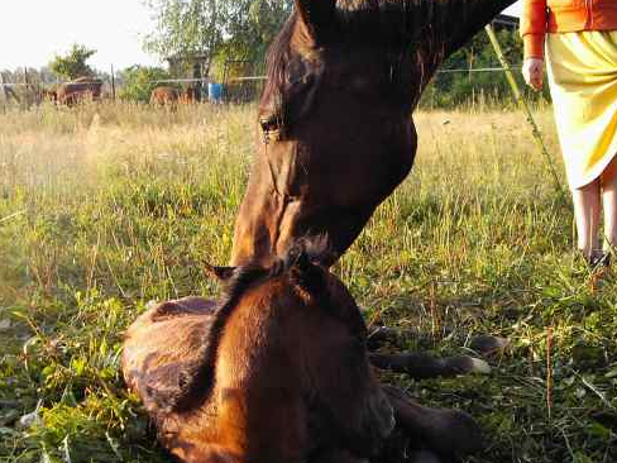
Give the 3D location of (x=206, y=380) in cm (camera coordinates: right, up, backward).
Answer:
(-30, -44, -199)

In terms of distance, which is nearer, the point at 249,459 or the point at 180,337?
the point at 249,459

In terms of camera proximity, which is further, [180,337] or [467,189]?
[467,189]

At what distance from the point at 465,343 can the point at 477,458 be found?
1.00 metres

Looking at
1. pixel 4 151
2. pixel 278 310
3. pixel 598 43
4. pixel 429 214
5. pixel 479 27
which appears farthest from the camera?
pixel 4 151

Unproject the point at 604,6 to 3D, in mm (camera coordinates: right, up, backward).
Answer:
(1760, 1330, -4054)

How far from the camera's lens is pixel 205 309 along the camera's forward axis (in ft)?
9.20

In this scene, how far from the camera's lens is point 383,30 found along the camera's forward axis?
8.91 ft

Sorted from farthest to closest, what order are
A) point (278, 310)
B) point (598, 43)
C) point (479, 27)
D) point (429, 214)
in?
point (429, 214), point (598, 43), point (479, 27), point (278, 310)

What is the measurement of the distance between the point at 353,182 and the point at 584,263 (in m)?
1.82

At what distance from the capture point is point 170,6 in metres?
26.2

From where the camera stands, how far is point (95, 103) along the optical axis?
514 inches

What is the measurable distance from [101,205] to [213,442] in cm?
432

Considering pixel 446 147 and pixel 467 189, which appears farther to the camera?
pixel 446 147

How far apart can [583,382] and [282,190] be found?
1.39 meters

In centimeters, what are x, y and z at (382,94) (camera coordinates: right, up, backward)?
(30, 55, -274)

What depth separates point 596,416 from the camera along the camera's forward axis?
2424mm

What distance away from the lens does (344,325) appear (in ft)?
6.23

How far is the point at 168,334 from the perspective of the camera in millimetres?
2478

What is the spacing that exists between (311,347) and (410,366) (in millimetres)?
1129

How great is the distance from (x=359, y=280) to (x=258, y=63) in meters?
21.1

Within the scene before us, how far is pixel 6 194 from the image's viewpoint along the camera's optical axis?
6500mm

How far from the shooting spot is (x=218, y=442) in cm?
194
